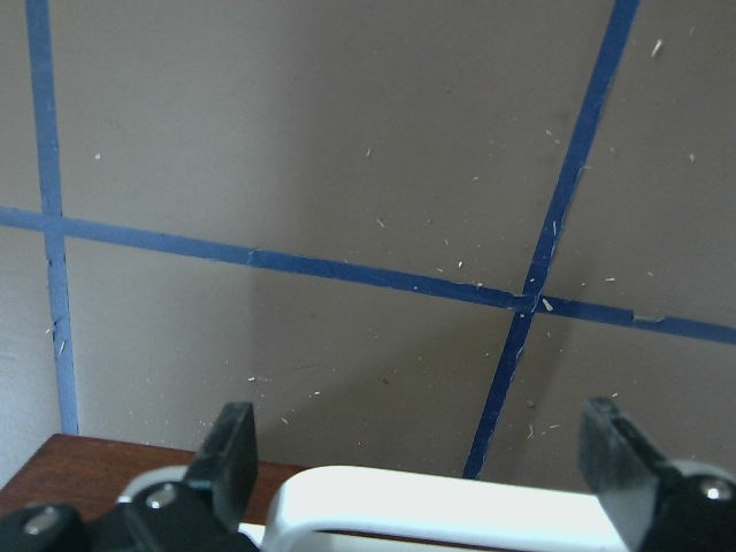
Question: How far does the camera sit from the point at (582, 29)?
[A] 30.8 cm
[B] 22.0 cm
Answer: [B]

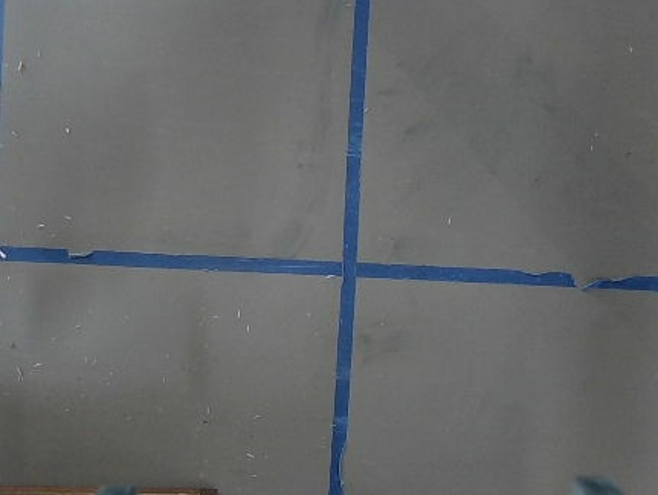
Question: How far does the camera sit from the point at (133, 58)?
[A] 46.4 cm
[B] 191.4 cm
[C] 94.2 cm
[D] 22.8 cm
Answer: [A]

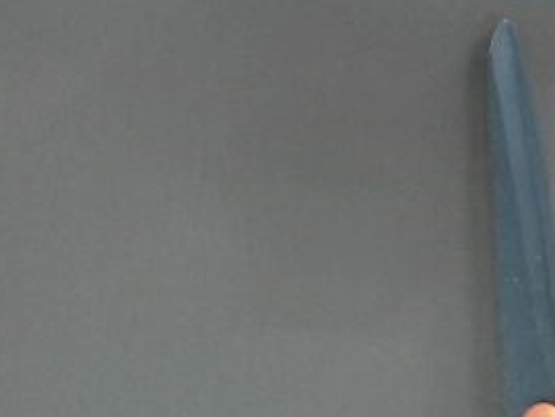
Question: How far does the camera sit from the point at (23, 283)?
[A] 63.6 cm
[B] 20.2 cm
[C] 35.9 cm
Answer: [B]

